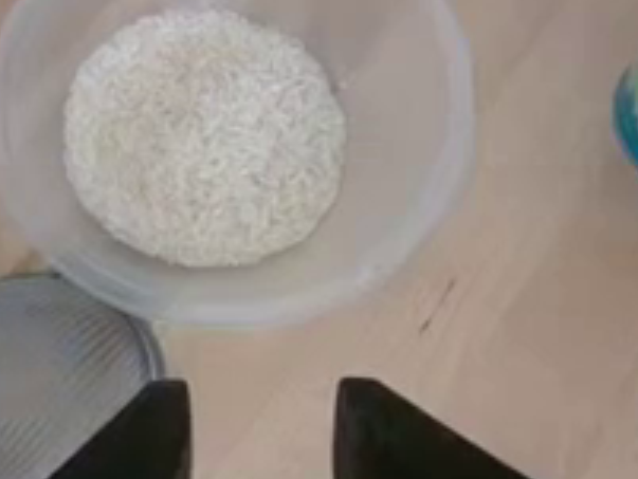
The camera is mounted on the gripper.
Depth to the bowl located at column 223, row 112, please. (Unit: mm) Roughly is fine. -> 366 millimetres.
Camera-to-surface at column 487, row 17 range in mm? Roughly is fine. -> 406 millimetres.
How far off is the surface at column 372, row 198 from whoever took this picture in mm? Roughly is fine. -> 357 millimetres.
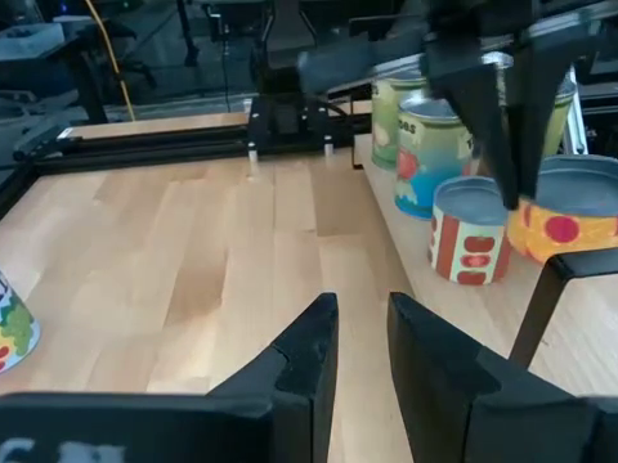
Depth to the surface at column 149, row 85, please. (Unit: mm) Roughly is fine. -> 3285 millimetres.
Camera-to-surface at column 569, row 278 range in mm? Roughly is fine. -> 127 millimetres.
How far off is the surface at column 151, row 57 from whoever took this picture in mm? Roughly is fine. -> 3285 millimetres.
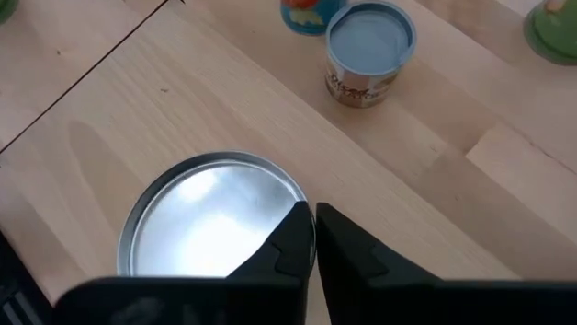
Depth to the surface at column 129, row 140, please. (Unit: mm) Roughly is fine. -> 224 millimetres.
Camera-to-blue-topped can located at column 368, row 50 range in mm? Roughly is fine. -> 216 millimetres.
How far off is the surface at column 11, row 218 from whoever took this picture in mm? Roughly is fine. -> 269 millimetres.
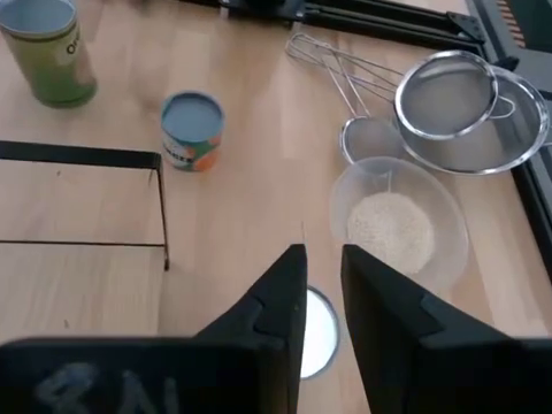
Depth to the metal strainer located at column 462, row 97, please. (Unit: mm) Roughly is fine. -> 465 millimetres.
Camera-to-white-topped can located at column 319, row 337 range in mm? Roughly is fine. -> 263 millimetres.
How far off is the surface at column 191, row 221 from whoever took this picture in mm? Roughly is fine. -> 387 millimetres.
